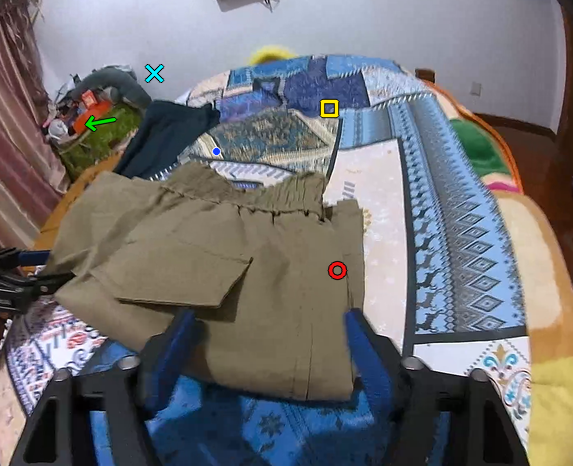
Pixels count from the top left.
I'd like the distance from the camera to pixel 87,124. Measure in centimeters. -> 109
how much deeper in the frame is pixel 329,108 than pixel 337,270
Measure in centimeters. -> 30
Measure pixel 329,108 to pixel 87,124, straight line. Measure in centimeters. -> 151
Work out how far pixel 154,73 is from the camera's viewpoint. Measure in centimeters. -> 129
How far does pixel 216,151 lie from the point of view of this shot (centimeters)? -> 35
